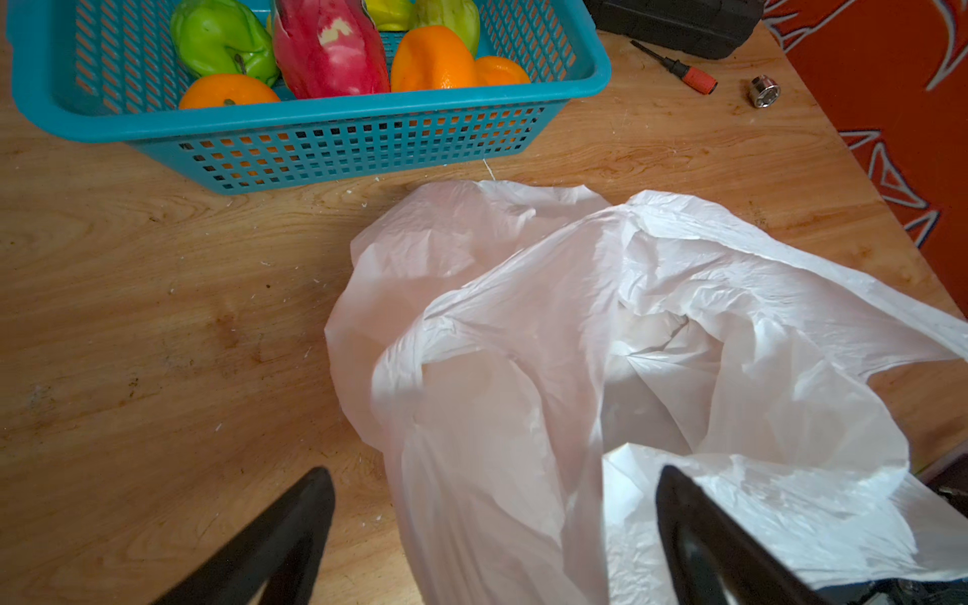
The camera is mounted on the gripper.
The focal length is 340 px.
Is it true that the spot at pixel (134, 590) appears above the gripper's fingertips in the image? no
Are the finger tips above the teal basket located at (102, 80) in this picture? no
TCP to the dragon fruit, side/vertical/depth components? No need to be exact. left 111 mm; up 126 mm; forward 225 mm
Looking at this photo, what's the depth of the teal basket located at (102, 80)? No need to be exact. 202 mm
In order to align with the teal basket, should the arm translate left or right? left
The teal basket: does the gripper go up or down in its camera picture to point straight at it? up
